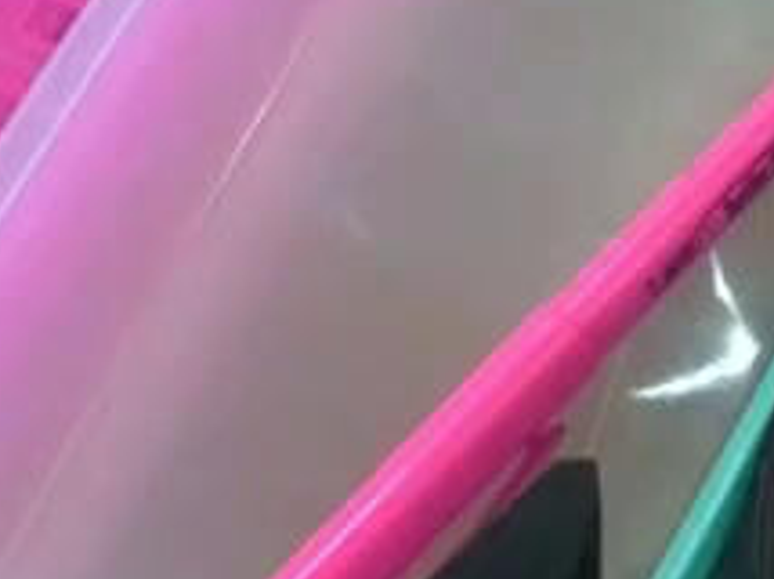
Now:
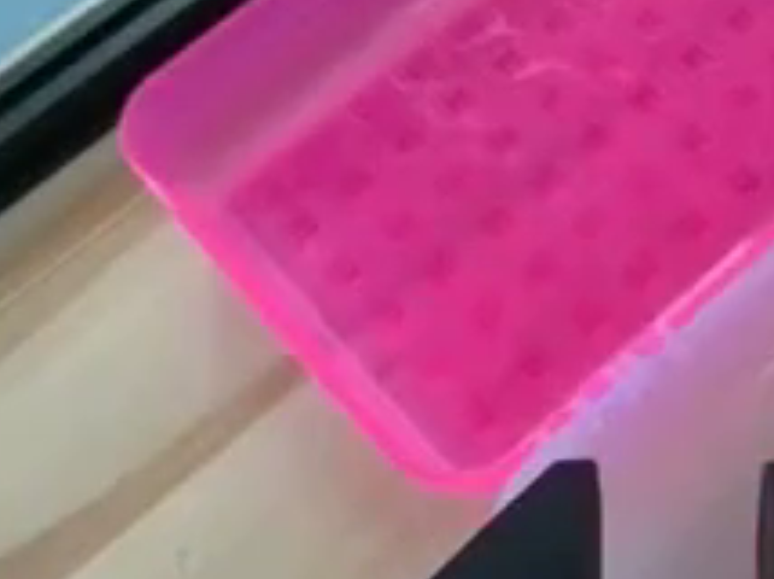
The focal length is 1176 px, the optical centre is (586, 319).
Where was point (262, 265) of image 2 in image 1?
out of view
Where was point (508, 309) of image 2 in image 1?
out of view
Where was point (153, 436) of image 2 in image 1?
out of view
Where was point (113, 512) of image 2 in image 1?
out of view
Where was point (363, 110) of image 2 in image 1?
out of view
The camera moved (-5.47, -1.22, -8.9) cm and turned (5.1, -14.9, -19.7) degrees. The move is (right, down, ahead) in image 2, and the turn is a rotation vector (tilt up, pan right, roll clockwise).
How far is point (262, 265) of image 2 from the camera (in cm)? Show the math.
Match in image 1: out of view, so can't triangulate
Depth by eye ≈ 28.0 cm
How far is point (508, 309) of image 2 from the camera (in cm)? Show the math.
Match in image 1: out of view, so can't triangulate
Depth by eye ≈ 27.5 cm
